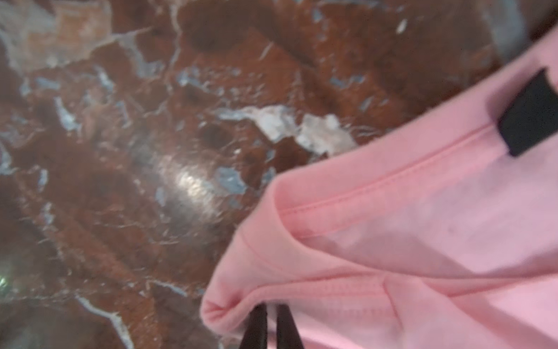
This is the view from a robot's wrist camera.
**Estimate the distance between the camera and the surface at (5,202). Answer in centimeters.**
Roughly 8.4 cm.

**What's the camera's distance to the surface at (333,251) (centimeters)?**
I'd estimate 8.4 cm.

**Check whether the distance from the camera to the surface at (514,120) exceeds 5 cm. Reply YES or NO.**
YES.

**Judging from the image, how far is the surface at (5,202) from the surface at (333,251) (centimeters)?**
I'd say 12.2 cm.

**How far away from the viewer does the surface at (473,311) sit (centimeters)?**
It's 8.6 cm away.

